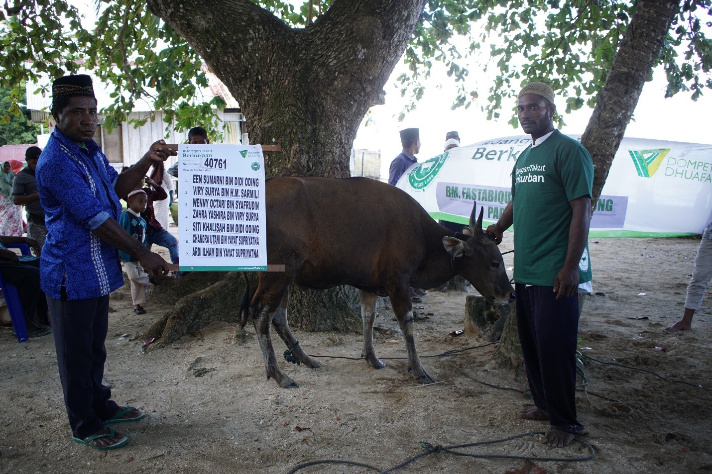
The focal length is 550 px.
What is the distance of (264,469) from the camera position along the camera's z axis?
3.12m

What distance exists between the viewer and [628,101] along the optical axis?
4363 mm

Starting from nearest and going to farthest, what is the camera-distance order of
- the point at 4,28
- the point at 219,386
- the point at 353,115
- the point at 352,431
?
the point at 352,431
the point at 219,386
the point at 353,115
the point at 4,28

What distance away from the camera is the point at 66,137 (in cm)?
318

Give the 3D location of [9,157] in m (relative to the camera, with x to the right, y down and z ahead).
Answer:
(-11.58, -2.64, 18.39)

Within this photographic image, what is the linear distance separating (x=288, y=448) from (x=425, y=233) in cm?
234

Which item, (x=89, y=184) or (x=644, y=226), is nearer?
(x=89, y=184)

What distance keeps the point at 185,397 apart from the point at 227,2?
12.3 ft

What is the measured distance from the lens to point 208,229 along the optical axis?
11.6 feet

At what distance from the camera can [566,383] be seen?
11.1 feet

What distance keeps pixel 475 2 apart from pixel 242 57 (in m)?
4.47

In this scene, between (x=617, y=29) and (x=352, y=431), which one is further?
(x=617, y=29)

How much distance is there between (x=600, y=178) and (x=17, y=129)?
2392cm

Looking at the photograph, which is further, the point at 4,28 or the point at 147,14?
the point at 4,28

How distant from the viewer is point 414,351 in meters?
4.64

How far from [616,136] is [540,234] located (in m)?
1.60

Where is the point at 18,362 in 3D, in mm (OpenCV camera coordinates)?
(-3140, 1171, 5117)

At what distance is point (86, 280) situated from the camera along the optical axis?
3.17m

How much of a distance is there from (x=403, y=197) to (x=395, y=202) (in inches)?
5.3

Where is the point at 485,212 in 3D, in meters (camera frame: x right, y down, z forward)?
(1.81, -0.35, 7.71)

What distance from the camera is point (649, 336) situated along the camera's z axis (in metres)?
5.69

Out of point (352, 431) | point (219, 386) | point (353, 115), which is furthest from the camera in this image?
point (353, 115)

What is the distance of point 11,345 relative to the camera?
5.65 metres
